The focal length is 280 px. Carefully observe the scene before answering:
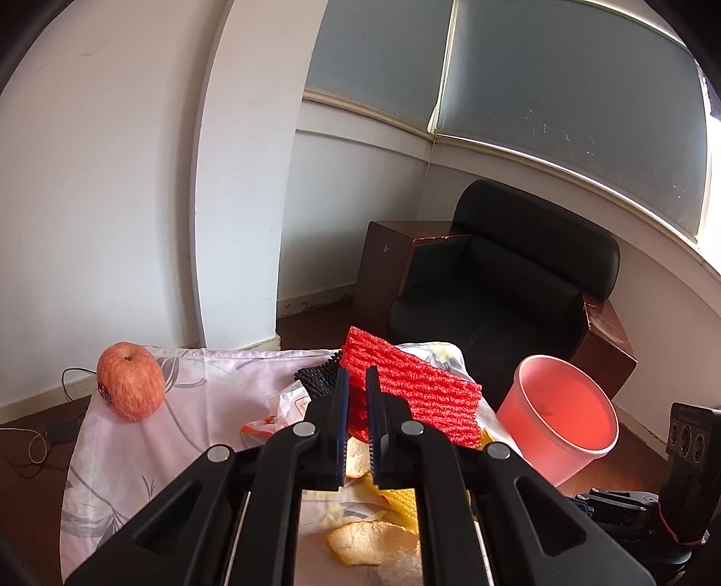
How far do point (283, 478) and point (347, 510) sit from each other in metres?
0.201

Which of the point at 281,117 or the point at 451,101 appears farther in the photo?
the point at 451,101

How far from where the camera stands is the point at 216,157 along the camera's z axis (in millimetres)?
553

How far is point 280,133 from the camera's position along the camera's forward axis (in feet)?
2.059

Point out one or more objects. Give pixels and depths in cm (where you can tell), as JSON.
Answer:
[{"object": "cloth-covered table", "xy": [203, 383], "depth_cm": 28.3}, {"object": "red foam fruit net", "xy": [415, 397]}, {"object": "red apple", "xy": [131, 388], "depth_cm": 19.0}, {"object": "dark wooden cabinet", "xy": [383, 266], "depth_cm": 87.7}, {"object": "black armchair", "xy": [509, 289], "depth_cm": 99.7}]

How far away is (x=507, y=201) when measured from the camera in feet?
3.441

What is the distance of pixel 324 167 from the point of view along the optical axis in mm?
1043

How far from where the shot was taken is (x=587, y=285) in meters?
0.833

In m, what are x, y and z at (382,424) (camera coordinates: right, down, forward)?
(0.008, 0.038, 0.083)

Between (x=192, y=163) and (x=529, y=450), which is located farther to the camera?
(x=192, y=163)

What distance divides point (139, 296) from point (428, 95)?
1.618m

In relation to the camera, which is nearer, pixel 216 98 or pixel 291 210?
pixel 216 98

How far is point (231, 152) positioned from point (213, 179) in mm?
82

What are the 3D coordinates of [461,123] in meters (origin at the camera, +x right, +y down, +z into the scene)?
(0.563, -1.000, 1.216)

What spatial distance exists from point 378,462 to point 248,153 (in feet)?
2.454

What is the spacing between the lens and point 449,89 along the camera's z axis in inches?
46.37

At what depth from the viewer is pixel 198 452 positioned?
0.691ft

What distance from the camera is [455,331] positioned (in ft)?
2.470
